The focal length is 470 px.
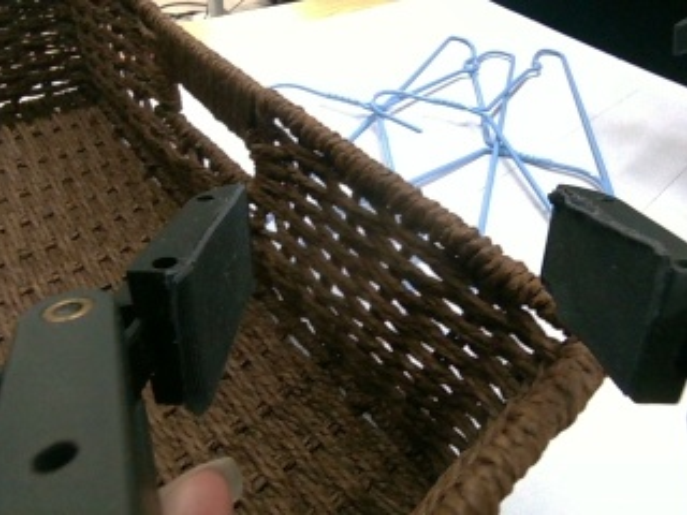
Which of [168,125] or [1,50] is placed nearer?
[168,125]

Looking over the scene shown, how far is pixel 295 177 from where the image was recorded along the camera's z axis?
18.5 centimetres

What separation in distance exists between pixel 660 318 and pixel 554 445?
0.17 meters

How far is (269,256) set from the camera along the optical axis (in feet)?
0.72

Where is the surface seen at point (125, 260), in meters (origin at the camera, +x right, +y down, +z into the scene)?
(-0.117, 0.002, 0.258)

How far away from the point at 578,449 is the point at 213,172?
22.1 centimetres

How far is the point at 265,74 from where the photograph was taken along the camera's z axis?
0.42 m

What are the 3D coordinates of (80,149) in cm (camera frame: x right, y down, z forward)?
(-17.4, -7.2, 31.8)

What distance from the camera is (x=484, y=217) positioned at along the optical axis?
0.32 metres

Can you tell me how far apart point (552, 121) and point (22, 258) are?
1.376 feet

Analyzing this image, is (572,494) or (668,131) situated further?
(668,131)

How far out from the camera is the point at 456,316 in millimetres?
141

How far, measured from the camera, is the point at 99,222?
0.28 metres

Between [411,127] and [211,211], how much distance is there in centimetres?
31.9

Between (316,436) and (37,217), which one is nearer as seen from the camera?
(316,436)

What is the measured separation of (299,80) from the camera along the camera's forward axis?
0.42 m

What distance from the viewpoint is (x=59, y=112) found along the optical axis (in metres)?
0.34
